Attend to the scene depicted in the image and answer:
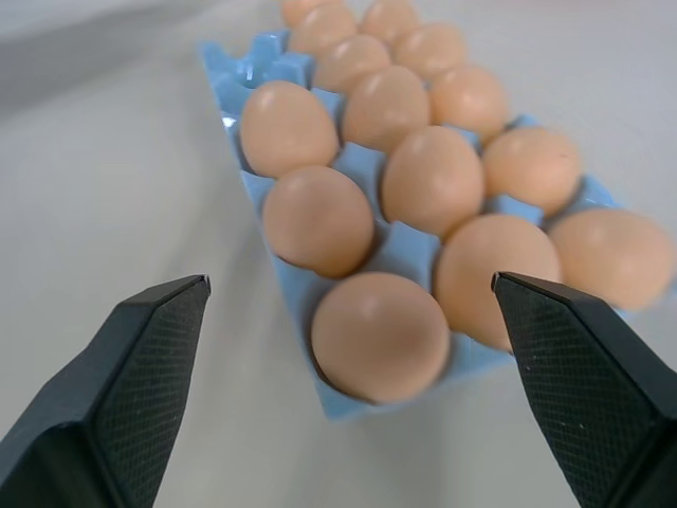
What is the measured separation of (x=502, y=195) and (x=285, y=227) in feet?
0.275

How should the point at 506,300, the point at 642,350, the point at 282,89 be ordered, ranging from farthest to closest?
the point at 282,89 → the point at 506,300 → the point at 642,350

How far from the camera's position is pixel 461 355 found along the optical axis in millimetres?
117

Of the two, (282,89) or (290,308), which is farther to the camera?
(282,89)

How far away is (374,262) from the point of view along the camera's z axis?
0.451ft

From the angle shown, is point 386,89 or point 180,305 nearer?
point 180,305

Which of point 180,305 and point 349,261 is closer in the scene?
point 180,305

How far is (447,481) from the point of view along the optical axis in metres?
0.121

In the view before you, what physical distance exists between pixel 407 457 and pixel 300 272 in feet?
0.215

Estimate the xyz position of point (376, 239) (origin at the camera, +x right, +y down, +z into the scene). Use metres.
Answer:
(0.015, -0.005, 0.146)

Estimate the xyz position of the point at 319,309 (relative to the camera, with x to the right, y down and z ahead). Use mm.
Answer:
(-4, 16, 122)

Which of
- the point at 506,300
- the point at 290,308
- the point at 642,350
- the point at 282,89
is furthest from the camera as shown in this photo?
the point at 282,89

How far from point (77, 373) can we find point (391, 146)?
14.1cm

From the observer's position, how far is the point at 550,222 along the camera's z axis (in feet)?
0.522

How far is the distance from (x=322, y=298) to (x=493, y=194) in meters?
0.081

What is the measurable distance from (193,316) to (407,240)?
0.247ft

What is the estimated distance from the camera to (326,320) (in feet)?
0.386

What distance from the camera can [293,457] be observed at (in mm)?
125

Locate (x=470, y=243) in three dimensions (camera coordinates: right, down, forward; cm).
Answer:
(4.2, -0.3, 12.8)

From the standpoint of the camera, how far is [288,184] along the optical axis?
136 millimetres

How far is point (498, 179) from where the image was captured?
0.158 metres

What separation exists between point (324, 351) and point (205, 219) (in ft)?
0.331

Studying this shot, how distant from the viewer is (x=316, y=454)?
12.6 cm
